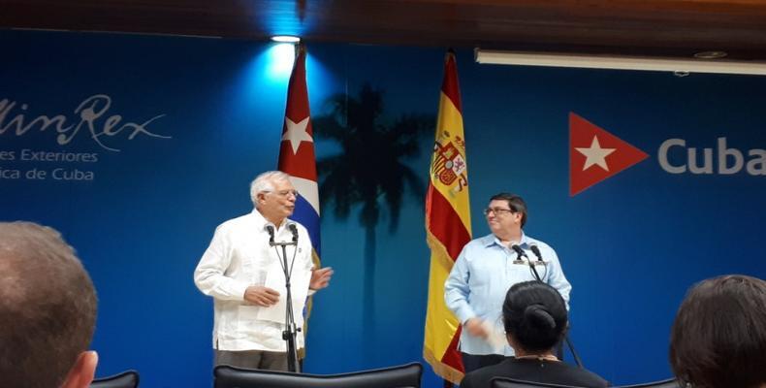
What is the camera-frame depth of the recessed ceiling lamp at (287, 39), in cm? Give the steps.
Opposite edges: (270, 38), (300, 39)
True span across the view ≈ 19.9 cm
Span in the image = √((300 - 270)² + (39 - 38)²) = 30 px
Focal length ≈ 960 px
Depth = focal length × true span / span in the image = 960 × 19.9 / 30 = 636.8 cm
